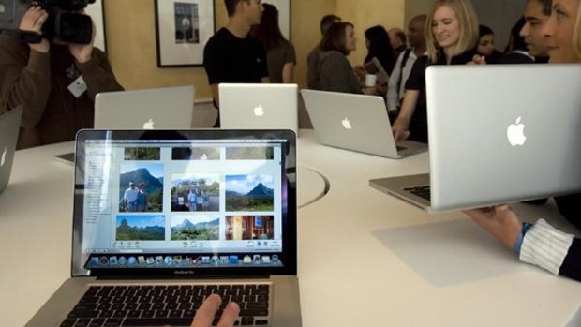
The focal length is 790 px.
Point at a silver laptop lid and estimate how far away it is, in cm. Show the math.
Location: (185, 202)
Edges: (74, 204), (295, 202)
Size in pixels = sqrt((295 - 74)**2 + (204 - 202)**2) = 221 px
Physical size ~ 36.0 cm
Depth = focal length * physical size / size in pixels = 790 * 36.0 / 221 = 128.7 cm
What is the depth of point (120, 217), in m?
1.285
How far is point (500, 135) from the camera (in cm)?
137.6
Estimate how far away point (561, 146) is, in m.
1.433
